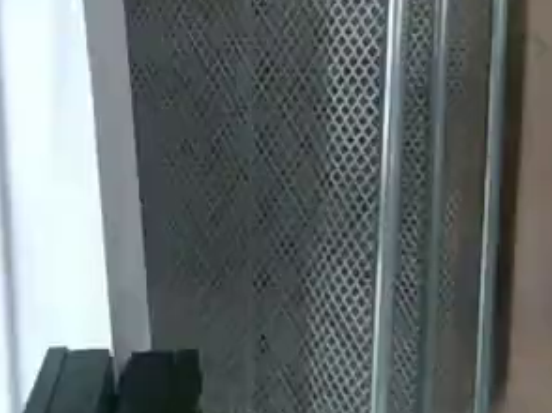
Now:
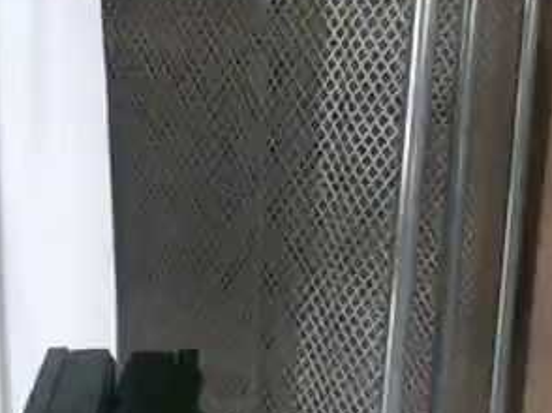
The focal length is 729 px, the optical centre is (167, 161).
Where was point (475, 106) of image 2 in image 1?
[451, 89]
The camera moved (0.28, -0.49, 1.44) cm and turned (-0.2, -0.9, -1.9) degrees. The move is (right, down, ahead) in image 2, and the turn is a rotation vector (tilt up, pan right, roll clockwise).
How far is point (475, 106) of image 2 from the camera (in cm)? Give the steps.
Same point in image 1: (451, 89)
Lens distortion: small
Corrected for the turn = (451, 89) rotated by (0.2, 0.9, 1.9) degrees = (467, 96)
Parallax in y = 96 - 106 = -10 px
Pixels from centre = 96 - 161 = -65 px
Depth = (focal length · move down - pixels from centre · move ahead) / parallax = (729 · (-0.49) - (-65) · 1.44) / (-10) = (-357.21 - (-93.6)) / (-10) = -263.61 / (-10) = 26.4 cm
